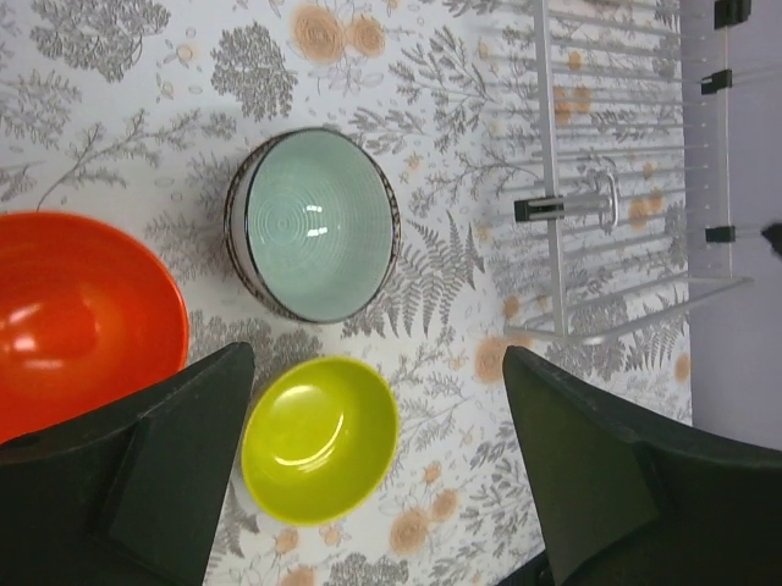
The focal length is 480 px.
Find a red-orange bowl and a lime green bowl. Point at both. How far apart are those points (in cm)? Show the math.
Red-orange bowl: at (93, 314), depth ≈ 23.9 cm
Lime green bowl: at (319, 444), depth ≈ 36.1 cm
Difference across the image ≈ 14.2 cm
Depth difference = 36.1 − 23.9 = 12.2 cm
Straight-line distance = √(difference across the image² + depth difference²) = √(14.2² + 12.2²) = 18.7 cm
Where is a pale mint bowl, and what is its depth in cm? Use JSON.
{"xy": [310, 206], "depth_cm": 30.2}
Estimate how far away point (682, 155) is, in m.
0.608
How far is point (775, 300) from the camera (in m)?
0.598
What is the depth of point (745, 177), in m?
0.594
